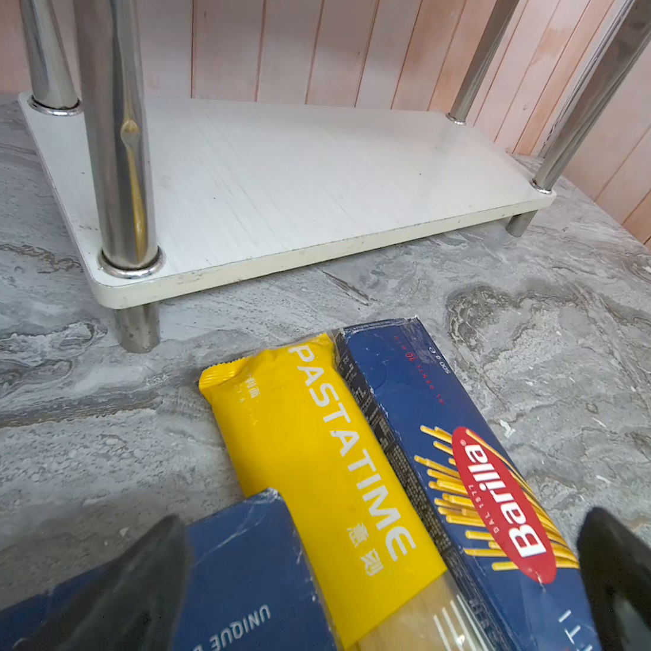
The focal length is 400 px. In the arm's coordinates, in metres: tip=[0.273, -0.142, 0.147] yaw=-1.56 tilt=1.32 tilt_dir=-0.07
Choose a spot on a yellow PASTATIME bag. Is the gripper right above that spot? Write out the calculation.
Yellow PASTATIME bag: pixel (301, 441)
Spot straight below the gripper: (323, 612)
Gap right in the picture: about -0.011 m
Gap up in the picture: about 0.081 m
Picture right, in the arm's axes = (cos(yaw), sin(yaw)) = (cos(-1.56), sin(-1.56)) = (0.011, -1.000)
Picture up, in the arm's axes = (-sin(yaw), cos(yaw)) = (1.000, 0.011)
Move = gap right * picture right + gap up * picture up = -0.011 * (0.011, -1.000) + 0.081 * (1.000, 0.011) = (0.081, 0.012) m
Goal = tip + move = (0.273, -0.142) + (0.081, 0.012) = (0.354, -0.130) m
Distance to move = sqrt(0.081^2 + 0.012^2) = 0.082 m
Lined up (within 0.02 m)? 0.082 >= 0.02, so no
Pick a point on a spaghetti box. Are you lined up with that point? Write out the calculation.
Spaghetti box: pixel (515, 568)
Spot straight below the gripper: (323, 612)
Gap right in the picture: about 0.104 m
Gap up in the picture: about 0.032 m
Picture right, in the arm's axes = (cos(yaw), sin(yaw)) = (cos(-1.56), sin(-1.56)) = (0.011, -1.000)
Picture up, in the arm's axes = (-sin(yaw), cos(yaw)) = (1.000, 0.011)
Move = gap right * picture right + gap up * picture up = 0.104 * (0.011, -1.000) + 0.032 * (1.000, 0.011) = (0.033, -0.104) m
Goal = tip + move = (0.273, -0.142) + (0.033, -0.104) = (0.306, -0.246) m
Distance to move = sqrt(0.033^2 + (-0.104)^2) = 0.109 m
Lined up (within 0.02 m)? 0.109 >= 0.02, so no
